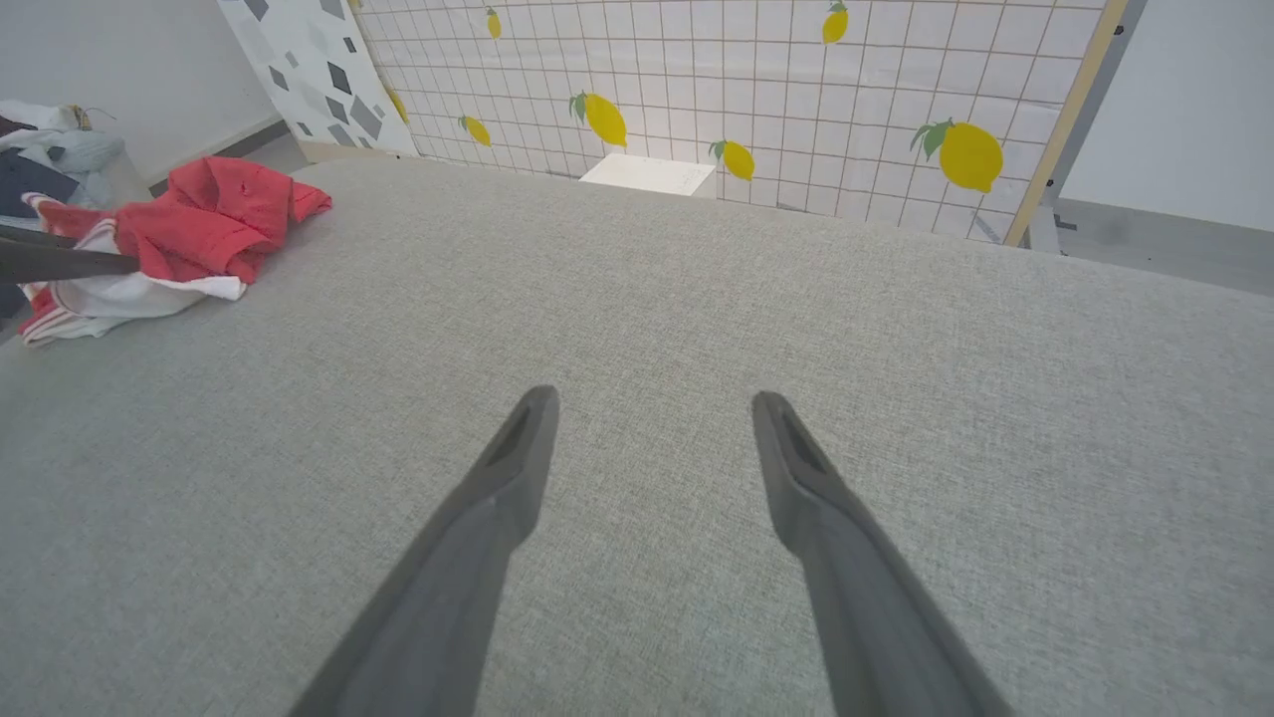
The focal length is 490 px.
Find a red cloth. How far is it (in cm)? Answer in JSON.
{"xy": [205, 232], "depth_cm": 30.5}
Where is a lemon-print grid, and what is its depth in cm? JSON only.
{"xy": [714, 71], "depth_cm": 75.1}
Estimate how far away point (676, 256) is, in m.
0.294
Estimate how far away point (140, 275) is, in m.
0.289
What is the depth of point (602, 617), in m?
0.156
